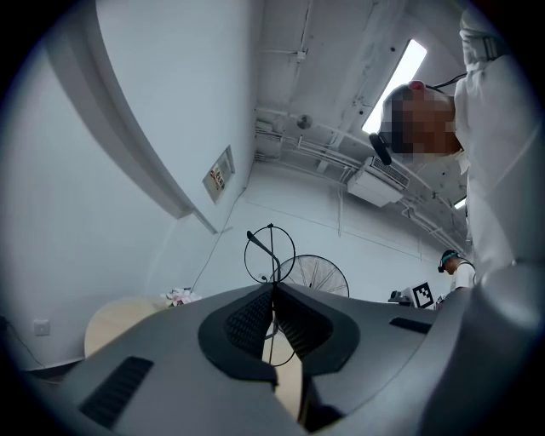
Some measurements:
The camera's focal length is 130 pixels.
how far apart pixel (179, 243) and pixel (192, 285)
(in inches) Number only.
31.0
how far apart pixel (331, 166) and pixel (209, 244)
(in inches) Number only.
98.3
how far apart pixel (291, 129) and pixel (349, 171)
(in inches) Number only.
49.9
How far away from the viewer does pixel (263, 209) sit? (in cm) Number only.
200.3
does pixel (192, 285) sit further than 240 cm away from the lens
No
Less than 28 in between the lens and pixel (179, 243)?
No
